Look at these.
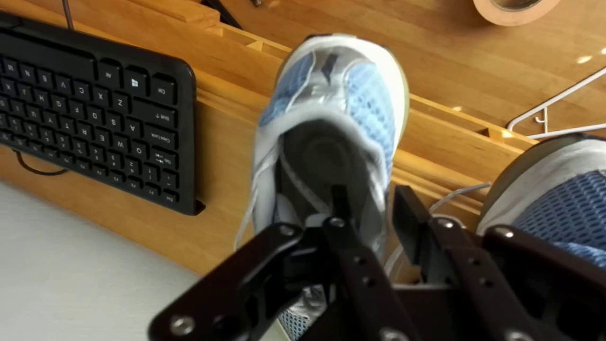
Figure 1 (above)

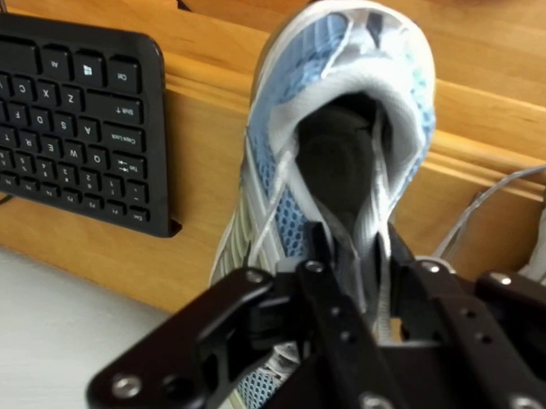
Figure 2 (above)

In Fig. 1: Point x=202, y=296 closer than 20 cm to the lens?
yes
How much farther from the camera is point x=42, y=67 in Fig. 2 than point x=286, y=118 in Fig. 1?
11.2 cm
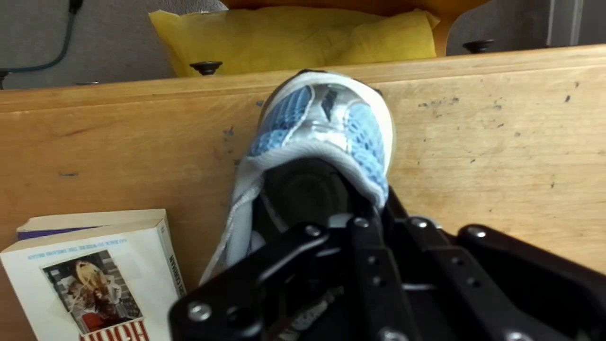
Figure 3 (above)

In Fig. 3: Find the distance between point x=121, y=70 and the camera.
~93.6 cm
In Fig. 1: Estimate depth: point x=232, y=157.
~28.6 cm
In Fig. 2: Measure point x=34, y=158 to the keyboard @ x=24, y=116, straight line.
~3.1 cm
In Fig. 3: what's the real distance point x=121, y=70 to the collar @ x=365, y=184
~99.0 cm
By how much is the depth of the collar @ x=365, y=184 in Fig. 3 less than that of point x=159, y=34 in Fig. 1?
16.8 cm
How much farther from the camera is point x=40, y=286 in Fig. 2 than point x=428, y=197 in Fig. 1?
15.5 cm
